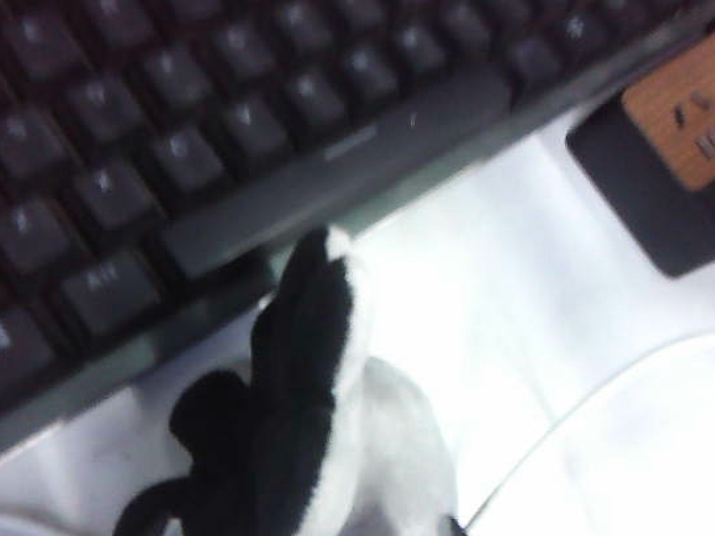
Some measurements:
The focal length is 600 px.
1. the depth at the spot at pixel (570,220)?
About 0.225 m.
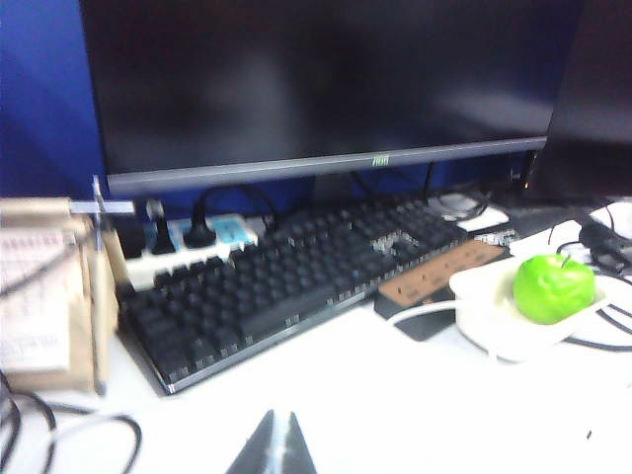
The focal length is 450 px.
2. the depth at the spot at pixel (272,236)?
About 0.546 m.
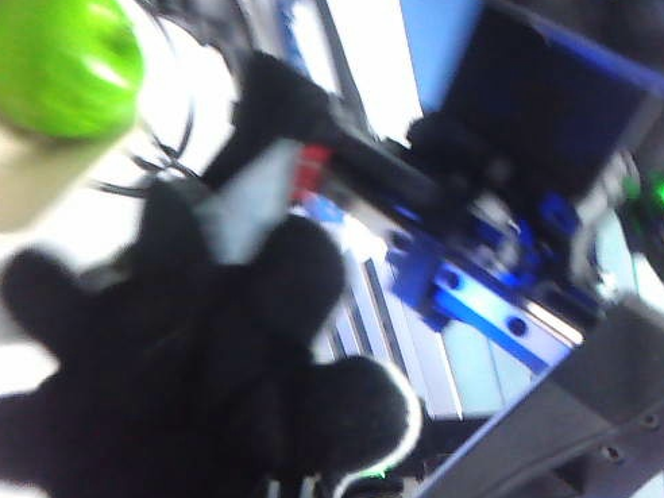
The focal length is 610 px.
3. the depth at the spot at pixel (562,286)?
About 0.162 m.
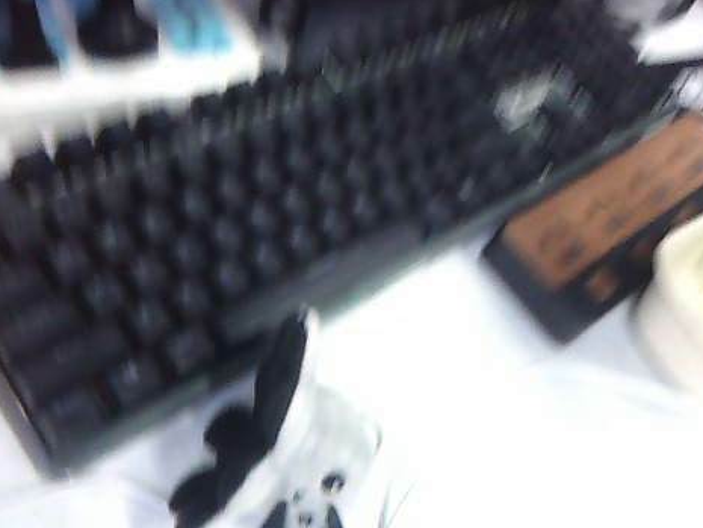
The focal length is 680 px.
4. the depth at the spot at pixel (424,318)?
About 0.361 m.
